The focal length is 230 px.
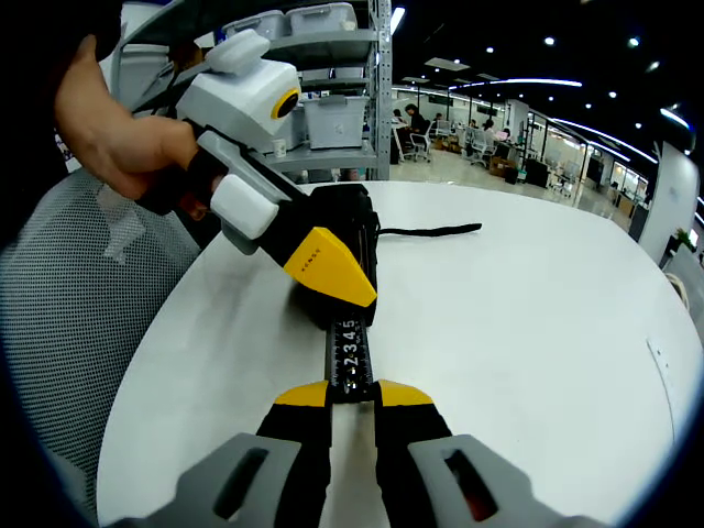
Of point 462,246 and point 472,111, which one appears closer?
point 462,246

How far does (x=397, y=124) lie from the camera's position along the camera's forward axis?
140.87 inches

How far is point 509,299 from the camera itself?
181 millimetres

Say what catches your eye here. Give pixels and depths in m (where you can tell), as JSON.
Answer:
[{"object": "mesh chair", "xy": [88, 331]}, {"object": "case", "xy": [342, 224], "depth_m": 0.153}]

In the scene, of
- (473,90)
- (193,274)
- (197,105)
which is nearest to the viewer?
(197,105)

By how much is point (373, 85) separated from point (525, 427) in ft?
5.07

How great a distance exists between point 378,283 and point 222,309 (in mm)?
140

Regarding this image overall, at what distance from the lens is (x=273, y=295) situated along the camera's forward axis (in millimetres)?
191

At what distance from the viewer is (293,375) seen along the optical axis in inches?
5.24

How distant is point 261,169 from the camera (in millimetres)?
152

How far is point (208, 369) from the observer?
12.9 cm

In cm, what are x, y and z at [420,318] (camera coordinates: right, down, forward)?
(4.9, 3.5, 17.0)

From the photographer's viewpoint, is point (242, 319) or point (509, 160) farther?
point (509, 160)

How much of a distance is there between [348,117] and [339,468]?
111.2 centimetres

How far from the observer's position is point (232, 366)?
13.4 centimetres

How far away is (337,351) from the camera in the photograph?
0.13m

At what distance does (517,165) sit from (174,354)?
17.079 ft

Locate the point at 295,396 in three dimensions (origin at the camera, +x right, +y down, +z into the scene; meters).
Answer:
(-0.025, 0.051, 0.084)
